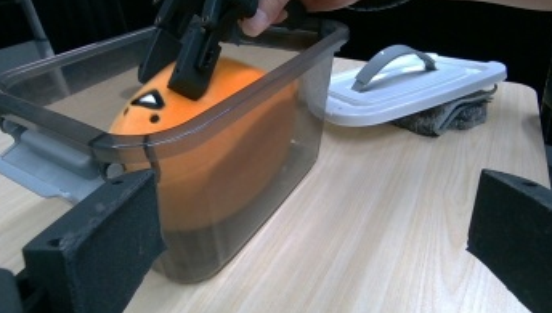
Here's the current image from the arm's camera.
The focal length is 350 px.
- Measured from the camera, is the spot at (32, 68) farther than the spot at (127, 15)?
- no
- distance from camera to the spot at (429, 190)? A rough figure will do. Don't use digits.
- three hundred twelve millimetres
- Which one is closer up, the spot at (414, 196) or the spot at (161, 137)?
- the spot at (161, 137)
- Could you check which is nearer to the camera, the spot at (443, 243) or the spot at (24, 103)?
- the spot at (24, 103)
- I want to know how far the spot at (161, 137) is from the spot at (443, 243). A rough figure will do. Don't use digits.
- two hundred twenty millimetres
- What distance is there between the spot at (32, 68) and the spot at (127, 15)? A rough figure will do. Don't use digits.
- one thousand four hundred thirty-two millimetres
